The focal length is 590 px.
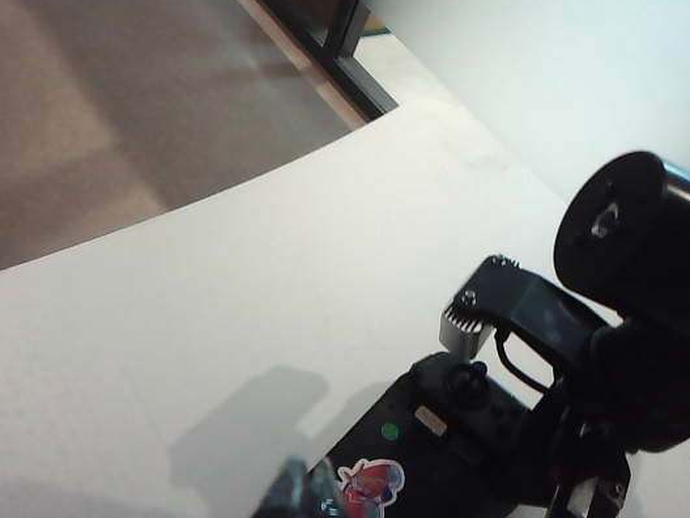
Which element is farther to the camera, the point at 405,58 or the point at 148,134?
the point at 405,58

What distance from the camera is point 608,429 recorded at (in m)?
0.291

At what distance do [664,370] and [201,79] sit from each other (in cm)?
159.9

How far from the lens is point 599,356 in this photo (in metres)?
0.292

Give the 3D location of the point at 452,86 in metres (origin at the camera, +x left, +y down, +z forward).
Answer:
(-0.265, -0.423, 1.444)

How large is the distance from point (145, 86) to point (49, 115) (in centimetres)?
25.9

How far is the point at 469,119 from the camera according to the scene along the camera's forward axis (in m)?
0.626

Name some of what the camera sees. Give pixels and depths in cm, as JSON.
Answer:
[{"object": "controller", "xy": [421, 480], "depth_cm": 33.1}, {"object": "red sticker", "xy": [370, 491], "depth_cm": 32.0}]

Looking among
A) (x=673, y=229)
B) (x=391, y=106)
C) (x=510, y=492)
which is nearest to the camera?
(x=673, y=229)

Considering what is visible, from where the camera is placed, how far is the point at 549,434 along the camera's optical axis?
1.086 feet

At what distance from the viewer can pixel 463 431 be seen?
0.352 meters

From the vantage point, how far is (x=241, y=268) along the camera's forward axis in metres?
0.415

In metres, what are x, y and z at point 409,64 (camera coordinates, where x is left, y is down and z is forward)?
(-0.210, -0.629, 1.907)

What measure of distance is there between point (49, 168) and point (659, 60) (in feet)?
4.085

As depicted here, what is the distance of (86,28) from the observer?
63.98 inches

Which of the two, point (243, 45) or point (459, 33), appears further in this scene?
point (243, 45)

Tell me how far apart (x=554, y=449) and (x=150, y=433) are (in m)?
0.216

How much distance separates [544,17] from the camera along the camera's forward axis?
1.185m
